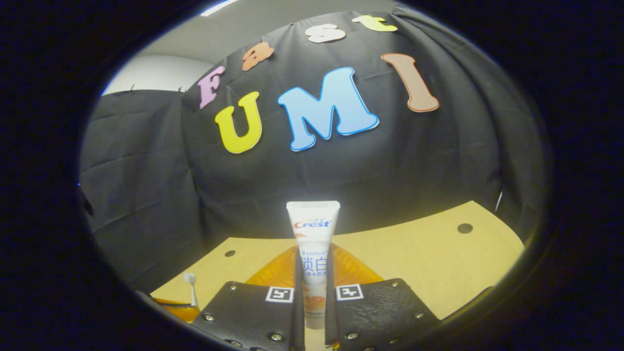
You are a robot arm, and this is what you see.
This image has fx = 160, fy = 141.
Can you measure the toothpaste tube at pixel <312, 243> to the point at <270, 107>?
26.0 inches
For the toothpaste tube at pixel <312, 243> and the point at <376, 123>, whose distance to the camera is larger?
the point at <376, 123>
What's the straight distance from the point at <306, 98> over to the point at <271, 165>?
13.4 inches
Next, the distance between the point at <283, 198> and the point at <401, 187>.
17.9 inches
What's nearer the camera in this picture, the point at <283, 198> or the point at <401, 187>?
the point at <401, 187>
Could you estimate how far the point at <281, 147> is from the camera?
23.8 inches
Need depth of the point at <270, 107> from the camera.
23.6 inches
